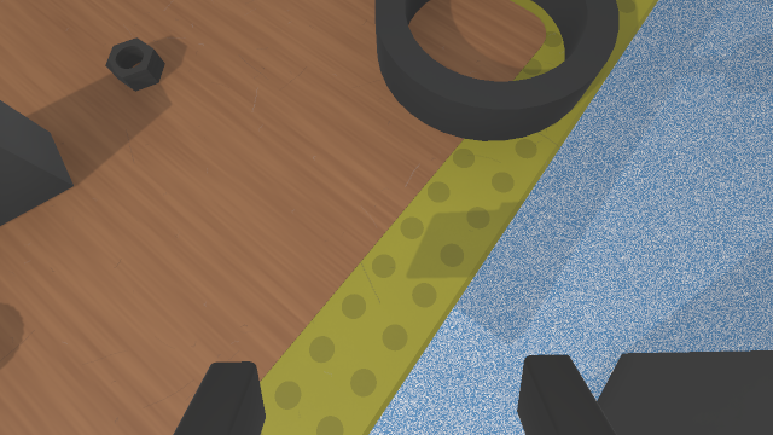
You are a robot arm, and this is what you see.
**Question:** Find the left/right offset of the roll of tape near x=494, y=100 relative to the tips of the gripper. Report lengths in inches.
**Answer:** Right: 1.6 in

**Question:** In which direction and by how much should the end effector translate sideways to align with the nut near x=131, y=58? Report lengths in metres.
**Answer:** Left: 0.120 m

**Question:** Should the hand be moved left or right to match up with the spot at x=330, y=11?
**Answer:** Left

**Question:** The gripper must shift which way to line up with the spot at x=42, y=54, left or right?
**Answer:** Left

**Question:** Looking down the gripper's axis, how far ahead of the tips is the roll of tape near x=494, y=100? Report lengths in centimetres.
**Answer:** About 8.7 cm

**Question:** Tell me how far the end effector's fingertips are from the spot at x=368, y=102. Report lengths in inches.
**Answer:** About 5.1 in

